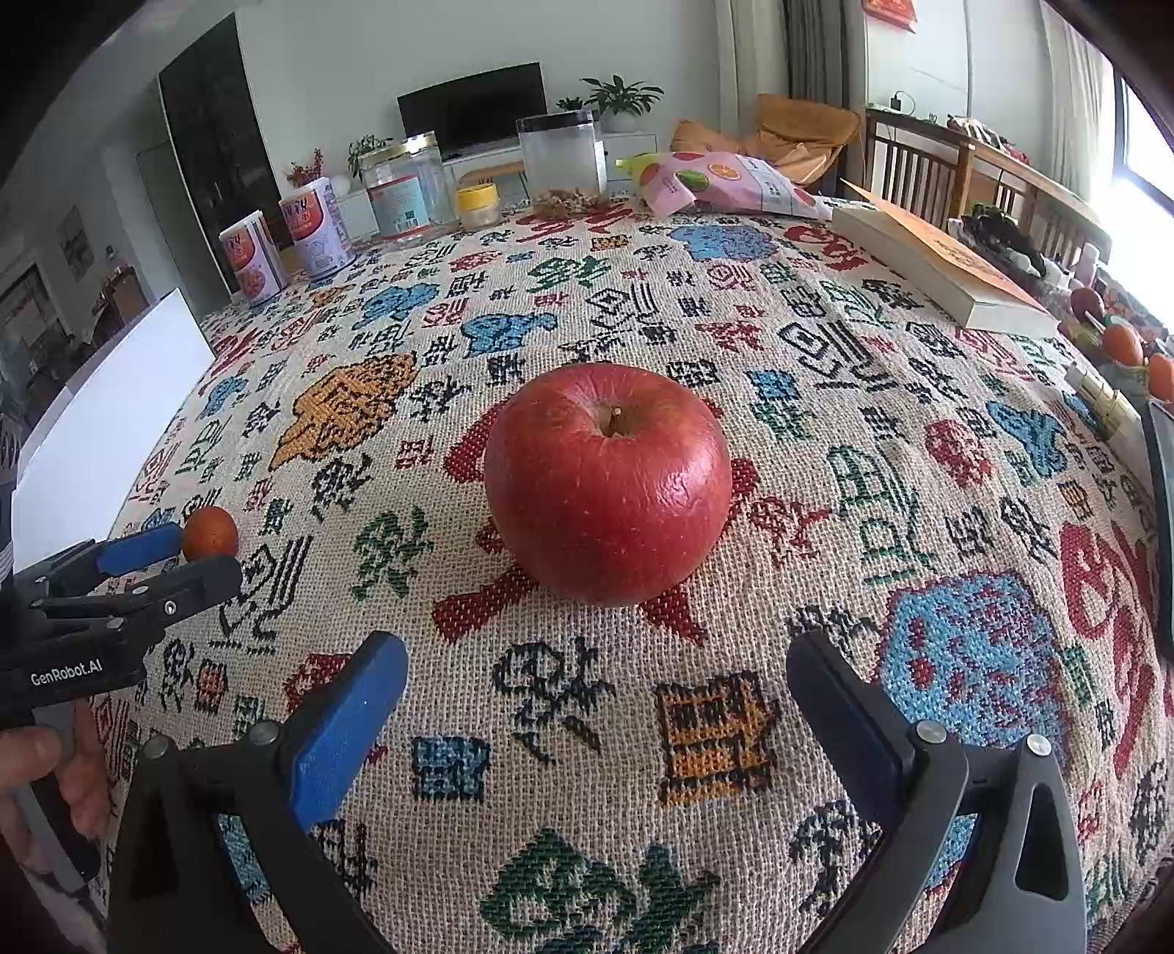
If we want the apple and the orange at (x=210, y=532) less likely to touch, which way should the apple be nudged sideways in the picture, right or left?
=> right
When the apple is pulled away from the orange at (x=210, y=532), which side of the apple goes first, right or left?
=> right
